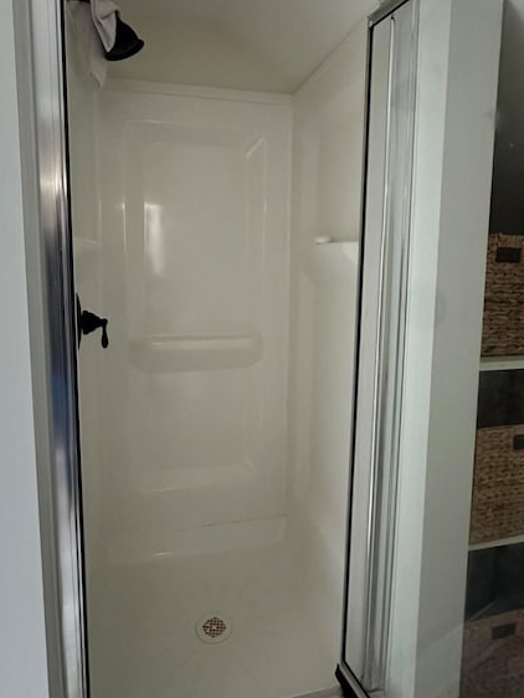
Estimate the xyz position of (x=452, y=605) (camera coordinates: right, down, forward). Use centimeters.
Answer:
(46, 62, 120)

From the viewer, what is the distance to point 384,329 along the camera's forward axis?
122 centimetres

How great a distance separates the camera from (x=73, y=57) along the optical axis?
3.44 feet

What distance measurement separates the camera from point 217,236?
6.24ft

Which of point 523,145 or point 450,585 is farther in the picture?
point 450,585

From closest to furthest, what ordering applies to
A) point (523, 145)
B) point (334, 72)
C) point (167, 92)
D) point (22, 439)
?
point (22, 439)
point (523, 145)
point (334, 72)
point (167, 92)

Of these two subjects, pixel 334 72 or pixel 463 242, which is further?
pixel 334 72

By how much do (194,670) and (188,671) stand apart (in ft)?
0.06

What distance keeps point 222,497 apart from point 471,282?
1483mm

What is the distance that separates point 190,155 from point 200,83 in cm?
30

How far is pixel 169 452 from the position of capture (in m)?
2.03

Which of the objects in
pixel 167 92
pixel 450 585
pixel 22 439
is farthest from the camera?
pixel 167 92

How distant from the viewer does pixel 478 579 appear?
1.20 meters

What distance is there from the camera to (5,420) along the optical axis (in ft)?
2.51

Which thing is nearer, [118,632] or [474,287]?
[474,287]

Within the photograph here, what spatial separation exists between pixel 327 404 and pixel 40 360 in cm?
111

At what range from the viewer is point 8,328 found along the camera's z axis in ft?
2.41

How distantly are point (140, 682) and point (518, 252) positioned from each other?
162 cm

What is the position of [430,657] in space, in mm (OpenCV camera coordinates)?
(417, 761, 1237)

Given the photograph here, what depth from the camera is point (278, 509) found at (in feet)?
7.09

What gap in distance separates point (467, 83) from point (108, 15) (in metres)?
0.87

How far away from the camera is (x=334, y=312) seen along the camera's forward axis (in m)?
1.62

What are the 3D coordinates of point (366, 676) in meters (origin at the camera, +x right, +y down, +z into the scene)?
(0.28, 0.89, 1.36)
